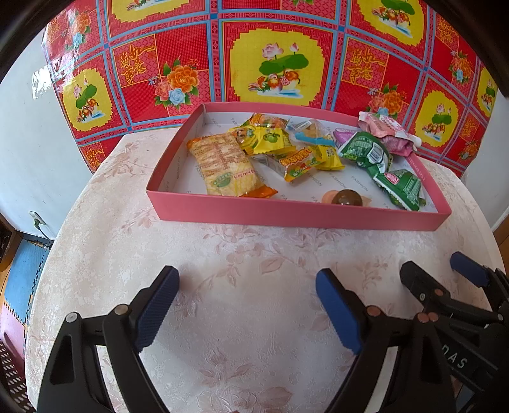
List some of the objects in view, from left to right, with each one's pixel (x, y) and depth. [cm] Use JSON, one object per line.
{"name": "pink box lid", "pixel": [170, 206], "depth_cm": 12.7}
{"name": "rice cracker packet", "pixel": [226, 170], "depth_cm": 14.2}
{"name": "yellow candy packet", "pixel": [245, 135], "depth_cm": 18.1}
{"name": "yellow candy packet", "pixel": [268, 140], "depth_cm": 14.6}
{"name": "yellow candy packet", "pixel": [332, 162], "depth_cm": 17.0}
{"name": "brown round candy", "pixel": [345, 197], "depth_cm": 13.9}
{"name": "green snack packet", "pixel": [363, 148], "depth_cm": 16.0}
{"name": "pink snack packet", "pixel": [396, 140], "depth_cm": 16.4}
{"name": "green snack packet", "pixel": [403, 187], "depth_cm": 13.7}

